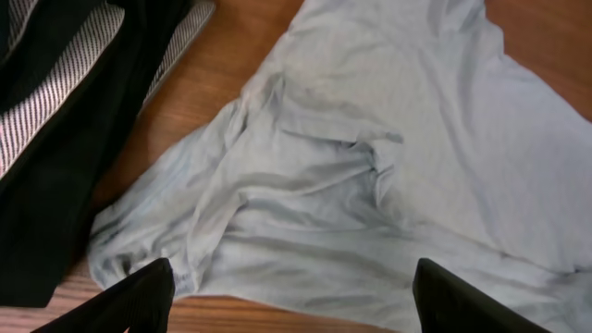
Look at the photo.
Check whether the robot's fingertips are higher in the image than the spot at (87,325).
Yes.
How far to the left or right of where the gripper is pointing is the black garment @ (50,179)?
13.0 cm left.
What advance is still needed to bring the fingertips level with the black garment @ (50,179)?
6.7 cm.
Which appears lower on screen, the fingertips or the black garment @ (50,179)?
The fingertips.
